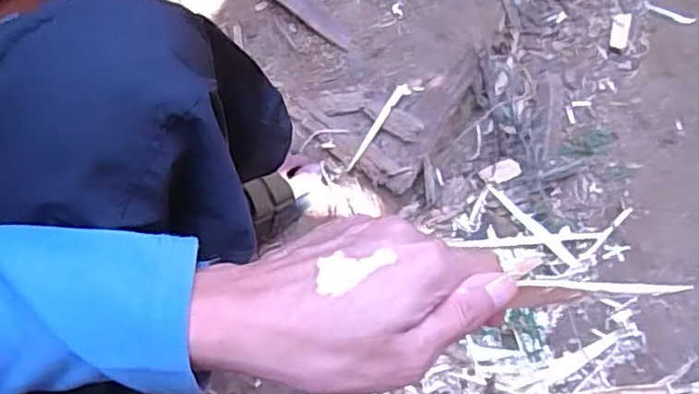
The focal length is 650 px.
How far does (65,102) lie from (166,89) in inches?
1.95

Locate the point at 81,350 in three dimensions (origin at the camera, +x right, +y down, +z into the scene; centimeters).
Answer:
(-11.7, 6.7, 27.5)

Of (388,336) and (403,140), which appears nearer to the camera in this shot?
(388,336)

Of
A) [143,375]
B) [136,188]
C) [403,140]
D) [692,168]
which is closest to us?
[143,375]

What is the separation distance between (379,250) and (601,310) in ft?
2.20

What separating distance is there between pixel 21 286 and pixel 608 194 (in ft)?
2.82

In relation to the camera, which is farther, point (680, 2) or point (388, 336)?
point (680, 2)

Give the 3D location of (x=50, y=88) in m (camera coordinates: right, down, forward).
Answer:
(-0.145, -0.052, 0.299)

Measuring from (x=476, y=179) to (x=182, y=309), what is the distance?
722 millimetres

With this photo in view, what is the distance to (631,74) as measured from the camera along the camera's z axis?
1.08 meters

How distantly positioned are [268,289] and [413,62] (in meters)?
0.68

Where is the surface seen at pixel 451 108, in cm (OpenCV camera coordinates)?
(13.4, -12.1, 90.7)

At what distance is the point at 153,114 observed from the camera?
0.990 ft

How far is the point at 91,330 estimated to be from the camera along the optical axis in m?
0.28

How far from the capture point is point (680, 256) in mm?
901

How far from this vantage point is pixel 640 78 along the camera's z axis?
1.08 m

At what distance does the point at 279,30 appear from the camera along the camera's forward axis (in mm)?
900

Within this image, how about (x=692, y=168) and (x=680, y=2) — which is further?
(x=680, y=2)

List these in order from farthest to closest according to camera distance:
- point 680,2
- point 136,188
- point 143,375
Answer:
point 680,2 > point 136,188 > point 143,375

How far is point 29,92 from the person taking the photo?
29.9 cm

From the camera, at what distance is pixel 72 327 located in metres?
0.27

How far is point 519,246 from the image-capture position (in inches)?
36.37

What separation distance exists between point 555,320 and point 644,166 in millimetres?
277
